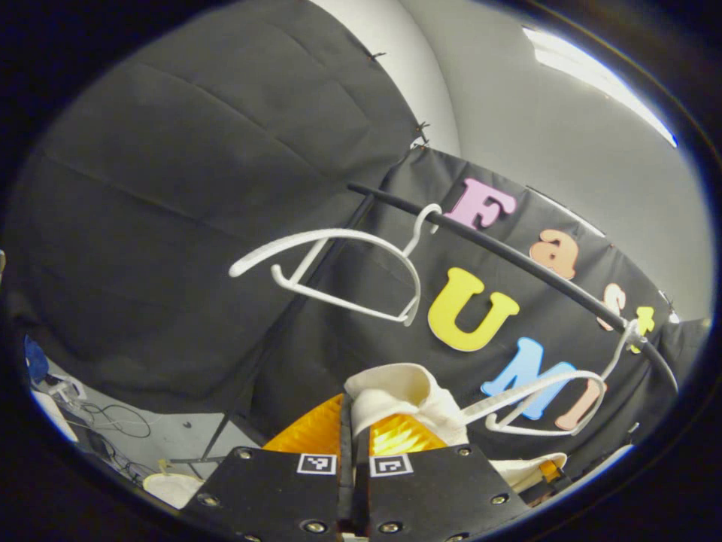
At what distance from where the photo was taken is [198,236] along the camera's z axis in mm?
689

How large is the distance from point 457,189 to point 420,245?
43.4 centimetres

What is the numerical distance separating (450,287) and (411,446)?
897 millimetres

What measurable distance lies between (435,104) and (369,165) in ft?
4.712

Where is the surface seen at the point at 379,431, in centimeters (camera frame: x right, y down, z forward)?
(1.0, 8.9, 9.3)

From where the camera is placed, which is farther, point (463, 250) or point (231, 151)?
point (463, 250)

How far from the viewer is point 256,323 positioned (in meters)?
1.058

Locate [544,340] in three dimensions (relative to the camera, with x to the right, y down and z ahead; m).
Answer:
(0.711, 0.297, 0.692)

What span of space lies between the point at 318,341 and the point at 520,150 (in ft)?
9.150

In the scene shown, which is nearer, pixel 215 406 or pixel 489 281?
pixel 489 281

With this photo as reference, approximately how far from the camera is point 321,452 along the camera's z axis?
0.251ft

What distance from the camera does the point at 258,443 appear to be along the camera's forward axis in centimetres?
95.9

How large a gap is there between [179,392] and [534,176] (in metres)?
3.753

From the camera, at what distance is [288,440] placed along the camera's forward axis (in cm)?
8.4

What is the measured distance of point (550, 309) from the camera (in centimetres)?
72.3

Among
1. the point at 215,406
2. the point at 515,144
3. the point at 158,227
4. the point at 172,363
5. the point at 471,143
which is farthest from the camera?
the point at 471,143

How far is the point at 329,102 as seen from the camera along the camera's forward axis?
76.4cm

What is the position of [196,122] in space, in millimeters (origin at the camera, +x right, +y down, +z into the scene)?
(-495, -524, 465)

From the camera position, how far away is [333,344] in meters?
0.985

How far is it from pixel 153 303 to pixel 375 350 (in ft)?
2.974

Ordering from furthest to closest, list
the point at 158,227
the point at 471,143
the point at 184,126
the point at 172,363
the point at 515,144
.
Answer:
the point at 471,143 > the point at 515,144 > the point at 172,363 > the point at 158,227 > the point at 184,126

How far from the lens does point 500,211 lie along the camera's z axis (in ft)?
3.239

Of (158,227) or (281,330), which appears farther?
(281,330)
